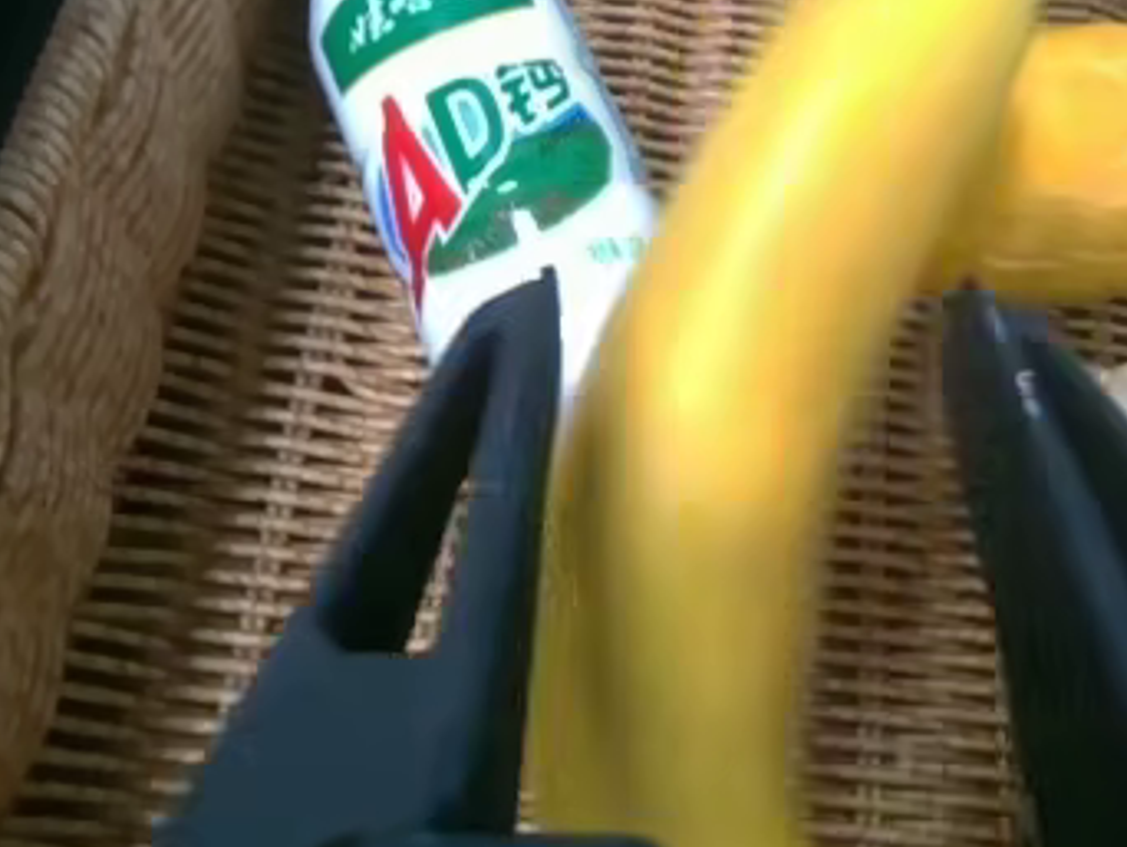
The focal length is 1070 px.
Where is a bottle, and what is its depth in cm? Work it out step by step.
Pixel: (486, 130)
Opposite edges: (348, 140), (582, 43)
Size in the image = sqrt((582 - 348)^2 + (140 - 43)^2) = 253 px
Actual size ≈ 4.7 cm
Depth = focal length * actual size / size in the image = 1070 * 4.7 / 253 = 19.9 cm
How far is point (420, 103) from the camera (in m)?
0.189
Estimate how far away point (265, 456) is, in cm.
20.7
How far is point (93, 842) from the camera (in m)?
0.174
